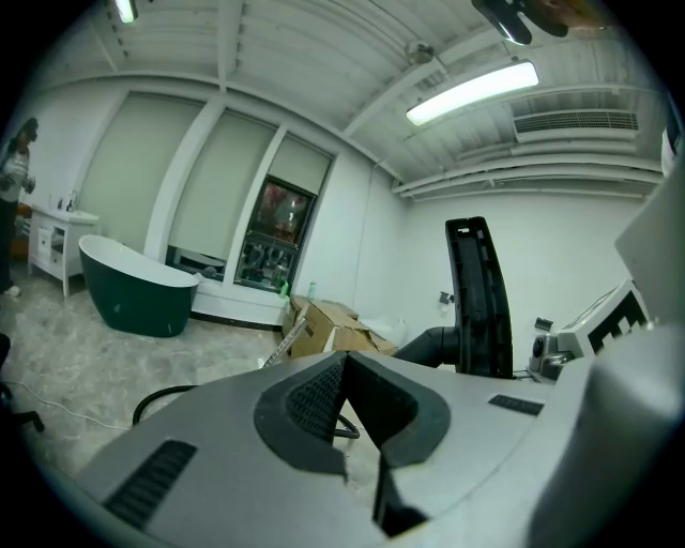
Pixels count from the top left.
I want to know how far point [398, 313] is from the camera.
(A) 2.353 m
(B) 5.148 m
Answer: (A)
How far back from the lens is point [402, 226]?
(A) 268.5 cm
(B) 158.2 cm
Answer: (A)
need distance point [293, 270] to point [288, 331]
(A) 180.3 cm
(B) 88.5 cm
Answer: (B)
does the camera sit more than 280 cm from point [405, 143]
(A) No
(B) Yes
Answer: (A)
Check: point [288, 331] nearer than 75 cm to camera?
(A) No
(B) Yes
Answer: (A)
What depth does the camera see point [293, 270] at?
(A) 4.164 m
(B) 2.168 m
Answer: (B)
